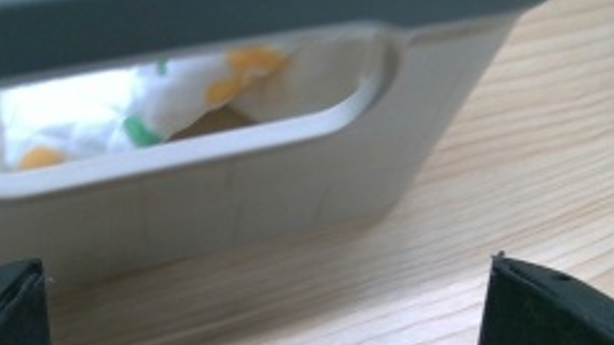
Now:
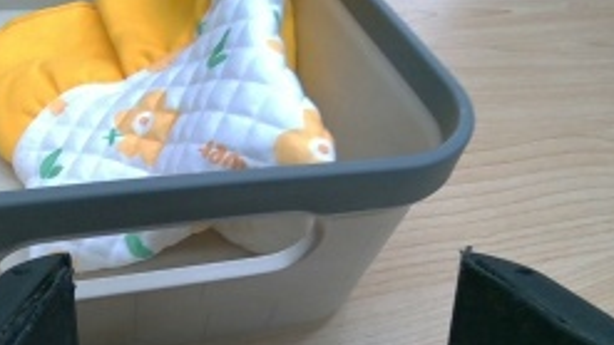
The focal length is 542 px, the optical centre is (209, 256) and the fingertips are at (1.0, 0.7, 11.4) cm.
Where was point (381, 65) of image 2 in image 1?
out of view
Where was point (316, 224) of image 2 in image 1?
[390, 51]
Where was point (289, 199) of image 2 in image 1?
out of view
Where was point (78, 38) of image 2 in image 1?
out of view
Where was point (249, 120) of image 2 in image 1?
out of view
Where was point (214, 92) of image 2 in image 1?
out of view
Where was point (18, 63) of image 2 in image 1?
out of view
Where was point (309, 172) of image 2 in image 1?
out of view
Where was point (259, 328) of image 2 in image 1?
[305, 226]
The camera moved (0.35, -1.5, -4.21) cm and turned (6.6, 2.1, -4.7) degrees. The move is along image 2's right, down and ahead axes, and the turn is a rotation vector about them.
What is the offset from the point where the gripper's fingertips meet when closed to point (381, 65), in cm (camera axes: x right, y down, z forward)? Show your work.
Match in image 1: out of view, so can't triangulate
Depth by eye ≈ 19.5 cm
Right of the camera = (x - centre x) * depth / focal length = (381 - 209) * 19.5 / 542 = 6.2 cm
Down from the camera = (y - centre y) * depth / focal length = (65 - 256) * 19.5 / 542 = -6.9 cm
Offset = (right, down, depth) - fingertips = (6.2, -6.9, 19.5) - (1.0, 0.7, 11.4) = (5.2, -7.6, 8.1) cm
If I closed now, would that point be between the fingertips? no
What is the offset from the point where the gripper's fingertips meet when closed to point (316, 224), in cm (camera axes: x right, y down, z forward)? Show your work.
Match in image 1: (390, 51)
Lens distortion: small
Corrected for the turn = (390, 51) rotated by (-6.6, -2.1, 4.7) degrees = (375, 135)
Parallax in y = 135 - 224 = -89 px
Pixels from centre = 135 - 256 = -121 px
Depth = (focal length * move down - pixels from centre * move ahead) / parallax = (542 * (-1.5) - (-121) * (-4.21)) / (-89) = (-813 - 509.41) / (-89) = -1322.41 / (-89) = 14.9 cm
Right of the camera = (x - centre x) * depth / focal length = (316 - 209) * 14.9 / 542 = 2.9 cm
Down from the camera = (y - centre y) * depth / focal length = (224 - 256) * 14.9 / 542 = -0.9 cm
Offset = (right, down, depth) - fingertips = (2.9, -0.9, 14.9) - (1.0, 0.7, 11.4) = (1.9, -1.6, 3.5) cm
If I closed now, would that point be between the fingertips? no
